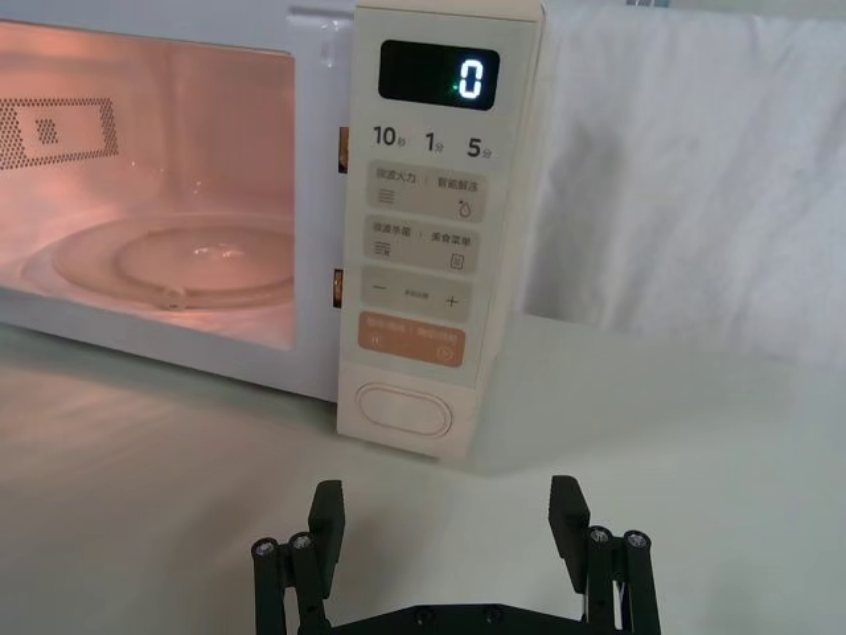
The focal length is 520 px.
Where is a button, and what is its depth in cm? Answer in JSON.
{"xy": [405, 408], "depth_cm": 30.2}
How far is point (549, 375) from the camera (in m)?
0.45
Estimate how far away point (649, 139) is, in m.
0.54
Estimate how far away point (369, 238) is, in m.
0.27
